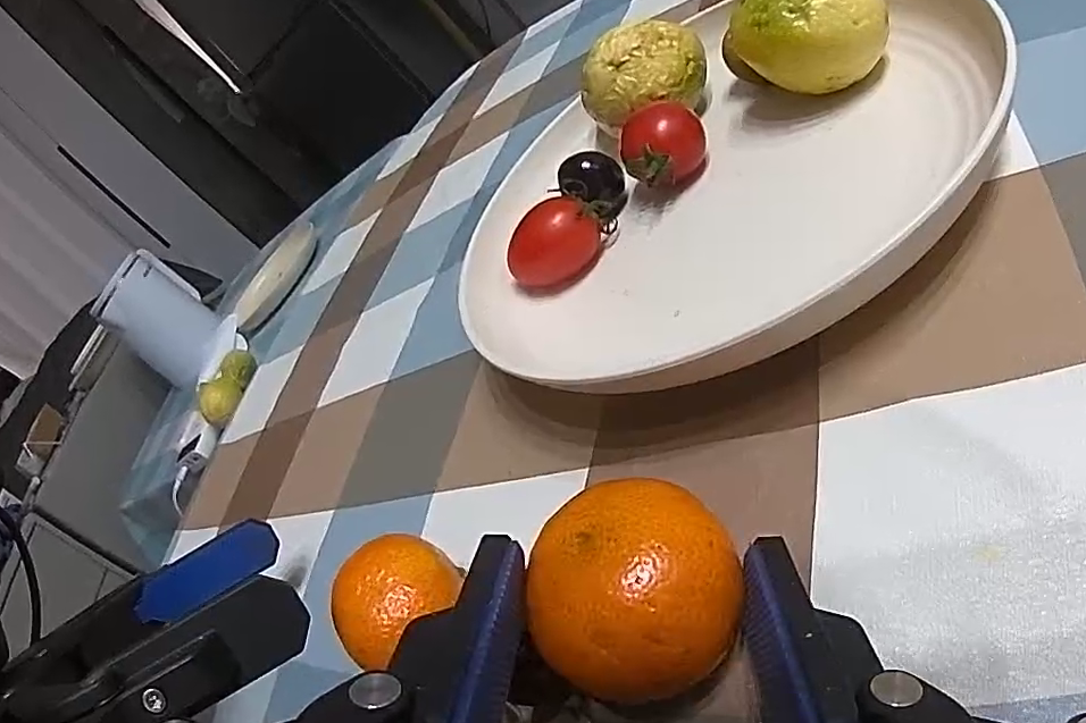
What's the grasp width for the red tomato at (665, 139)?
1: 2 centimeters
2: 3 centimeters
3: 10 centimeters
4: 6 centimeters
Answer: 2: 3 centimeters
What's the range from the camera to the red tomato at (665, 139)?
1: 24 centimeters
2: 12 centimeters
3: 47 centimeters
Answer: 1: 24 centimeters
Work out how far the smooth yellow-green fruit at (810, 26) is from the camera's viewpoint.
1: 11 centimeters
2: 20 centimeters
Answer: 2: 20 centimeters
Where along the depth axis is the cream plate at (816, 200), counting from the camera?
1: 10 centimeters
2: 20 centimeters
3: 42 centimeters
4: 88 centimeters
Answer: 2: 20 centimeters
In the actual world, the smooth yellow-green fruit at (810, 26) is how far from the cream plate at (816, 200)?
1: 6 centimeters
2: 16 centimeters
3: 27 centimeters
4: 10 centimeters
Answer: 1: 6 centimeters
